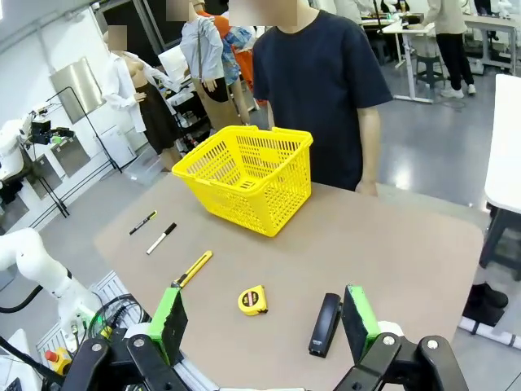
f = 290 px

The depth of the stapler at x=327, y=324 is 49 centimetres.
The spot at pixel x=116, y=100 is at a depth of 202 centimetres.
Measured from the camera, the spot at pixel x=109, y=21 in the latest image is 322 centimetres away.
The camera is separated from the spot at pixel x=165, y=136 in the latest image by 238 centimetres.
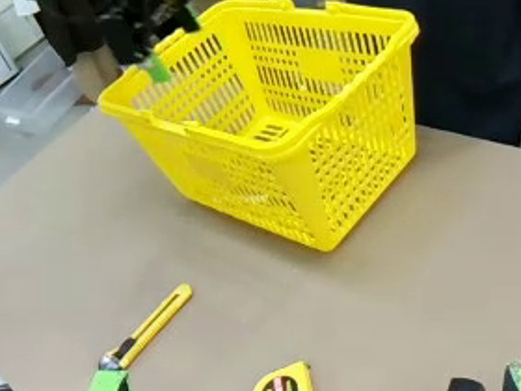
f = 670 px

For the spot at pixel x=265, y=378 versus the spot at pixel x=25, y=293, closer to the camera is the spot at pixel x=265, y=378.
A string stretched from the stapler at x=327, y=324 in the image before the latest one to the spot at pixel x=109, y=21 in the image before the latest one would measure 449 centimetres.
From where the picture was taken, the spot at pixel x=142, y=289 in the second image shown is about 84 centimetres away.
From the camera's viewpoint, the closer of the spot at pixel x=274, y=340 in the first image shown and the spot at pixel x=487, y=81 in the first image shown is the spot at pixel x=274, y=340 in the first image shown.
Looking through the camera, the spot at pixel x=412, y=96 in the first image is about 297 centimetres away.
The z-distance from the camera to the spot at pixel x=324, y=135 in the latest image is 66 centimetres.
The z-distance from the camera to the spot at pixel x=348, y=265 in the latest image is 74 centimetres.
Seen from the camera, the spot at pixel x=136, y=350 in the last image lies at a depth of 75 centimetres.
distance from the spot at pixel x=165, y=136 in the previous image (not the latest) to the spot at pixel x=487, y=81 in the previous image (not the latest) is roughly 411 centimetres
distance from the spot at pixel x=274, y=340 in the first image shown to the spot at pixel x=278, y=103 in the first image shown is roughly 69 centimetres
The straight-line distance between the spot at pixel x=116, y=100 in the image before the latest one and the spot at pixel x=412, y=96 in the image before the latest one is 308 centimetres.
